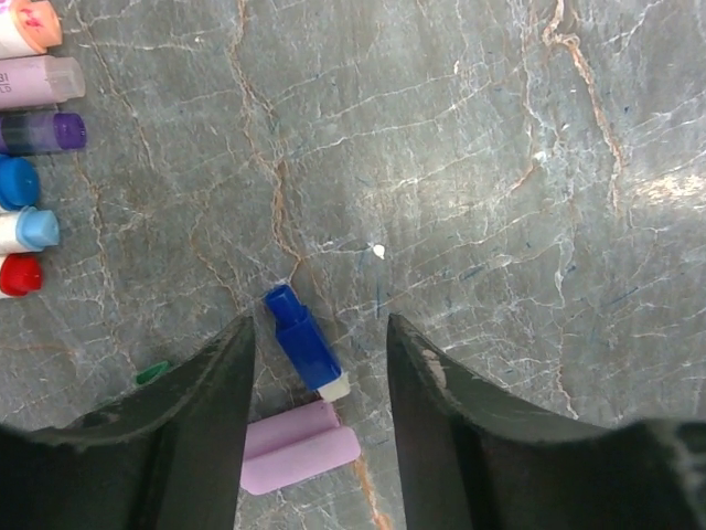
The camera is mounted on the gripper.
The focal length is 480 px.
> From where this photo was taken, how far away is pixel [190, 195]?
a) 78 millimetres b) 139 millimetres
b
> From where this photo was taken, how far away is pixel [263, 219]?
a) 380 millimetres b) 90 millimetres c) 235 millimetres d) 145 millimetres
d
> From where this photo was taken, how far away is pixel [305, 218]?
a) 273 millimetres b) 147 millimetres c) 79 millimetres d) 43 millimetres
b
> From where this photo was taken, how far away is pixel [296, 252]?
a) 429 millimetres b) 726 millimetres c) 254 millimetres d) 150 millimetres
d
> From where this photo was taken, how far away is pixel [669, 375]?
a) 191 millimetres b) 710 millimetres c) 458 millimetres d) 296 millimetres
a
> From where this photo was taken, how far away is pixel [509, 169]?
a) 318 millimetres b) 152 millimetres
b
